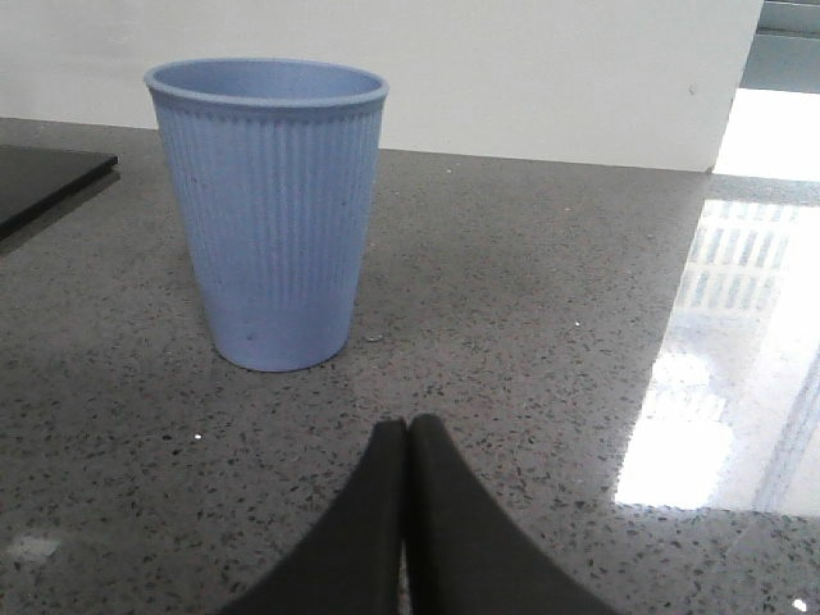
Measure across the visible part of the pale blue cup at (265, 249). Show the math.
Actual size ≈ 12.6 cm
Edges: (265, 59), (265, 370)
Apparent size = 370 − 59 = 311 px
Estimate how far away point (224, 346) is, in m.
0.25
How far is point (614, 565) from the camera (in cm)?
18.0
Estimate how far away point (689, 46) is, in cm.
49.1
